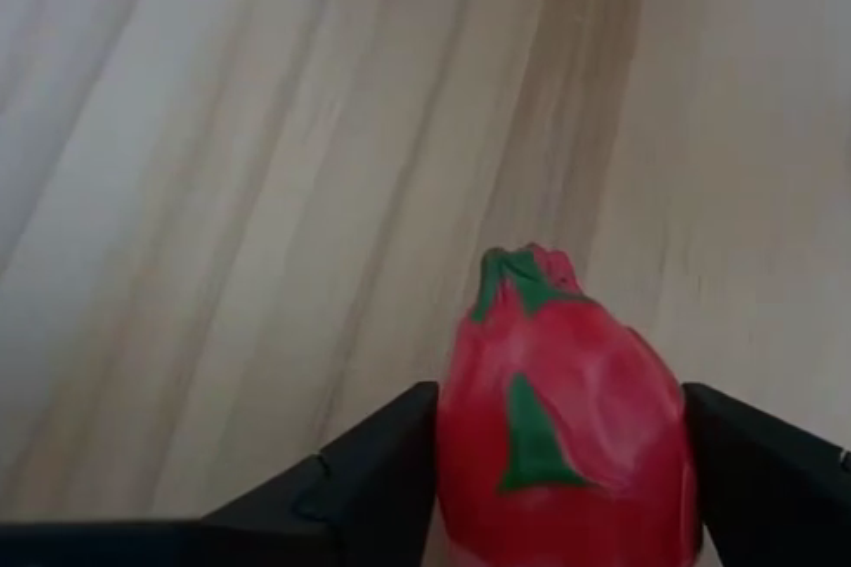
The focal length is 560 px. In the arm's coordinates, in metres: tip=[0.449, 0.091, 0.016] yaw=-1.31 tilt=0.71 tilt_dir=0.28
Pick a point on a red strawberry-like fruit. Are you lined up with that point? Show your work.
Red strawberry-like fruit: at (562, 444)
Spot straight below the gripper: (562, 413)
Gap right in the picture ≈ -0.002 m
Gap up in the picture ≈ -0.010 m
Picture right, in the arm's axes = (cos(yaw), sin(yaw)) = (cos(-1.31), sin(-1.31)) = (0.258, -0.966)
Picture up, in the arm's axes = (-sin(yaw), cos(yaw)) = (0.966, 0.258)
Move = gap right × picture right + gap up × picture up = -0.002 × (0.258, -0.966) + (-0.010) × (0.966, 0.258) = (-0.010, -0.001) m
Target = tip + move = (0.449, 0.091) + (-0.010, -0.001) = (0.439, 0.090) m
Distance to move = √((-0.010)² + (-0.001)²) = 0.010 m
Lined up (within 0.02 m)? 0.010 < 0.02, so yes
